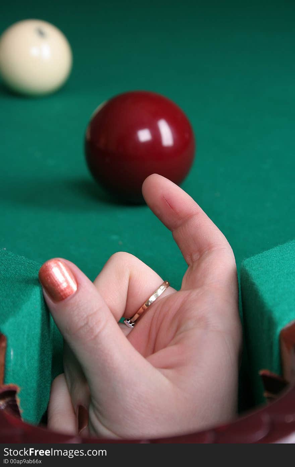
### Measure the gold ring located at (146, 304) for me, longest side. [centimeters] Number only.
2.3

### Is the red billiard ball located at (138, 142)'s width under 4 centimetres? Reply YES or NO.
NO.

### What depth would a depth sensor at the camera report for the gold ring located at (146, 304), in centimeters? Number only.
34.1

